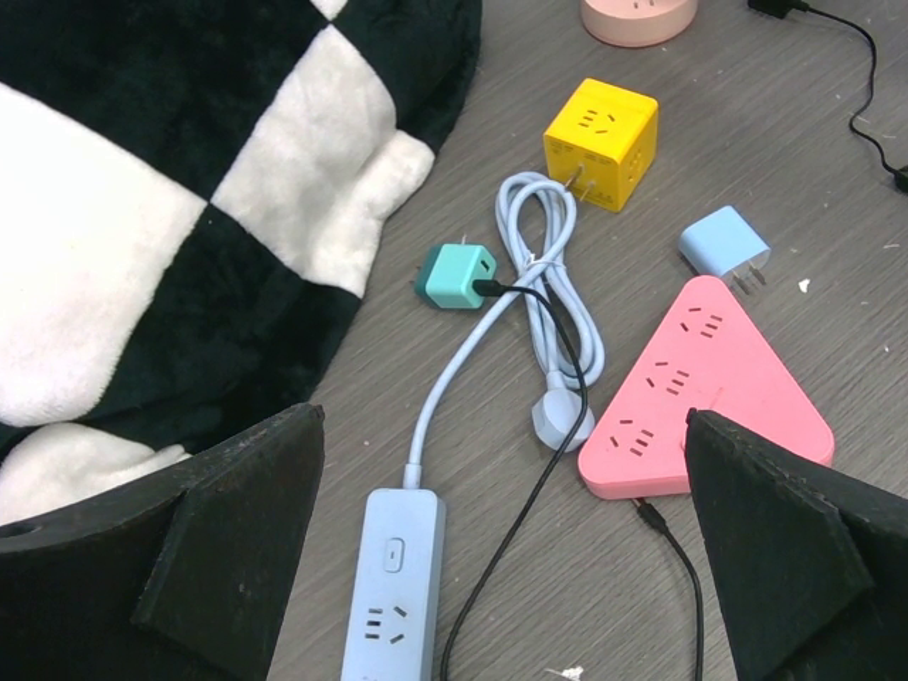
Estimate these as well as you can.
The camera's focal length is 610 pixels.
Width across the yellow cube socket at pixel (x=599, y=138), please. Approximately 7.4 centimetres.
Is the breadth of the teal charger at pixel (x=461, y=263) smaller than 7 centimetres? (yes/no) Yes
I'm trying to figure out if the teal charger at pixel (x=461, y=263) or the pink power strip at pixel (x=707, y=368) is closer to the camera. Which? The pink power strip is nearer.
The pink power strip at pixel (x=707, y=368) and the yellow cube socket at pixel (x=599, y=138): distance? Roughly 16.9 centimetres in a straight line.
